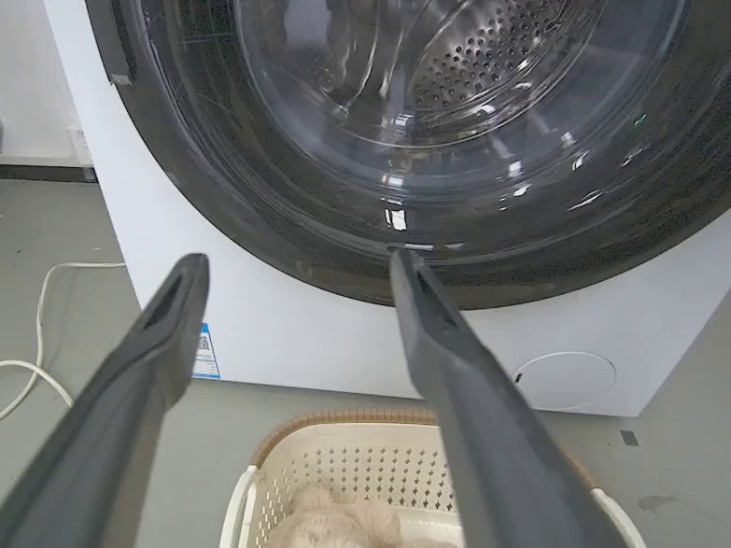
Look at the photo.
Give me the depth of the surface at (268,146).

37.0 cm.

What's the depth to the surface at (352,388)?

59.4 cm.

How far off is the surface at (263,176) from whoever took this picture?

37.0 cm.

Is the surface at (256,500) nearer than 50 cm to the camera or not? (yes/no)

Yes.

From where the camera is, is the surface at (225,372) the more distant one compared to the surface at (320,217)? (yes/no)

Yes.

